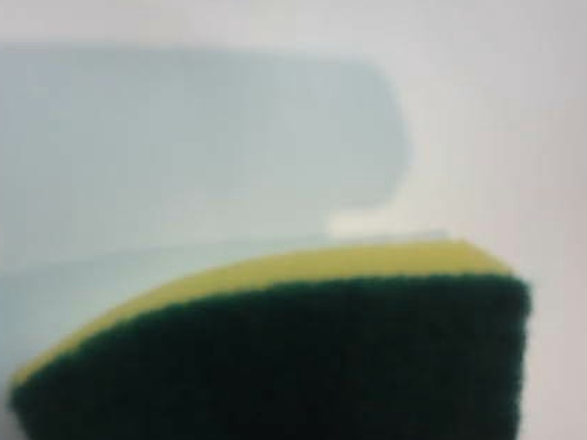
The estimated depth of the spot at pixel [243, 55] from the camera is 111 mm.
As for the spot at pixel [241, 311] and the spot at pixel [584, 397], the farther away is the spot at pixel [584, 397].
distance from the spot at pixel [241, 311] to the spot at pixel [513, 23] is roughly 84 mm
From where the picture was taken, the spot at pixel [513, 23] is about 128 mm away.
